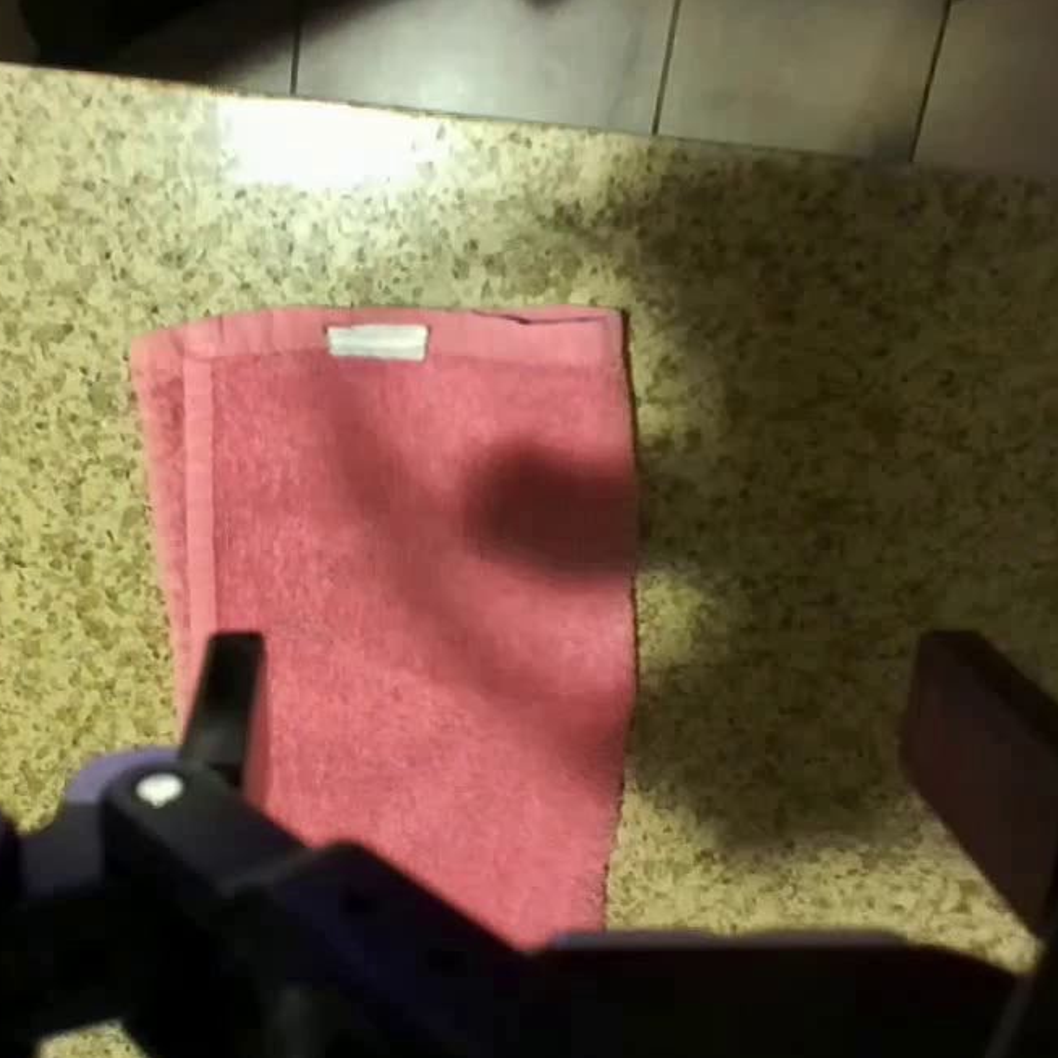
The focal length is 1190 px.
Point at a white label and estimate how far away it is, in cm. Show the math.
Pixel: (377, 340)
Opposite edges: (327, 342), (426, 342)
Size in the image = 426 − 327 = 99 px
Physical size ≈ 2.9 cm
Distance = focal length × physical size / size in the image = 1190 × 2.9 / 99 = 34.9 cm
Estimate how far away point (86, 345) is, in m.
0.367
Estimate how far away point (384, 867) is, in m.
0.096
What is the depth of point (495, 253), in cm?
34.4
